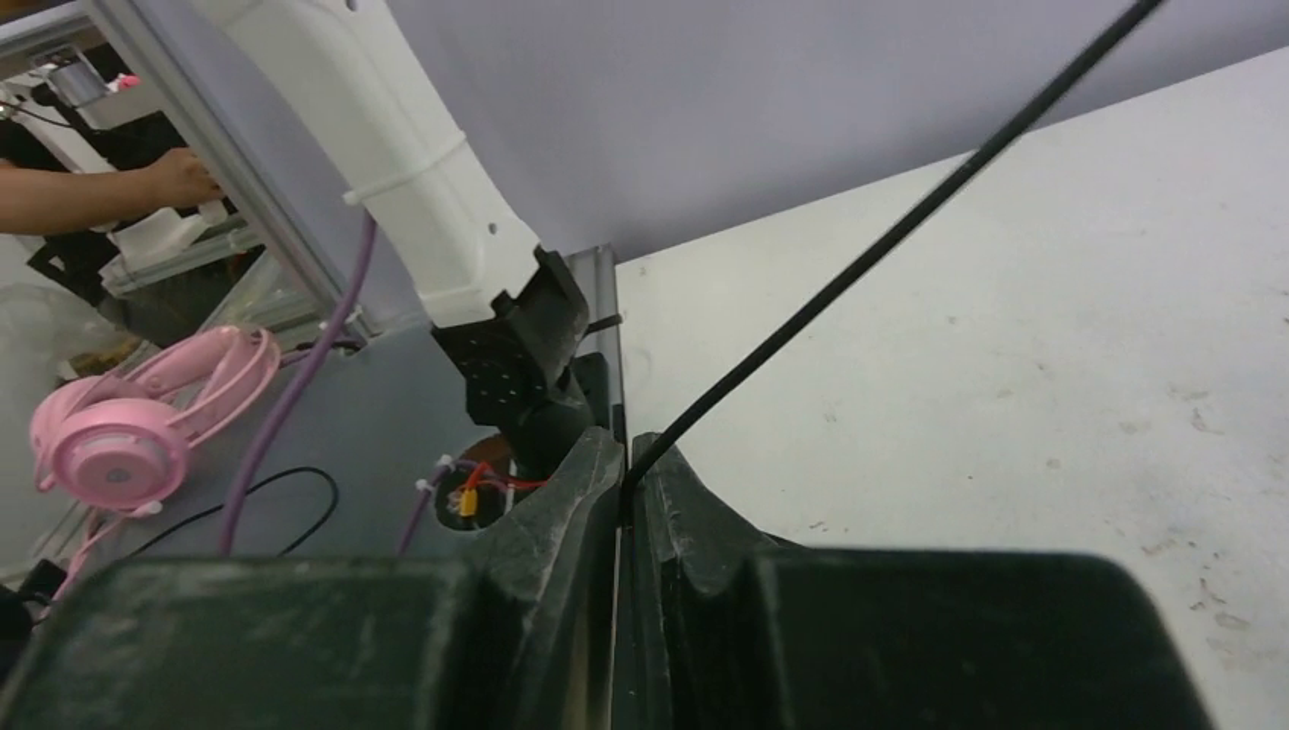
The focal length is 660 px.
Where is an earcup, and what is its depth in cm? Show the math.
Position in the image: (119, 455)
Opposite edges: (101, 403), (136, 507)
Apparent size = sqrt((136 - 101)^2 + (507 - 403)^2) = 110 px
Physical size: about 9.6 cm
Distance from the camera = focal length * physical size / apparent size = 660 * 9.6 / 110 = 57.6 cm
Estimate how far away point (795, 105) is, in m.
0.62
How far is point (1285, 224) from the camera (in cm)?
43.1
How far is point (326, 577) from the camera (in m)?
0.03
